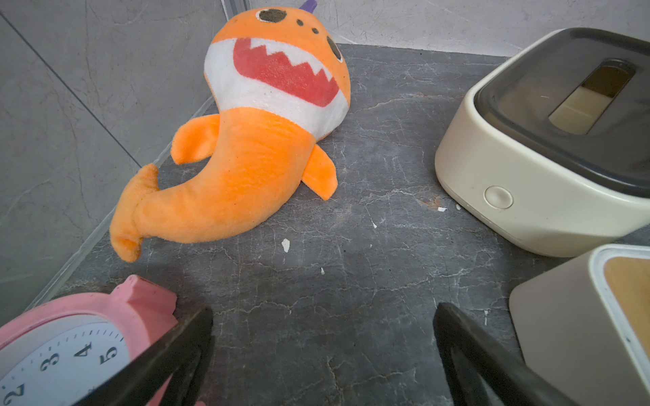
The gap between the jaw tips and the lid at (567, 100) is about 21 cm.
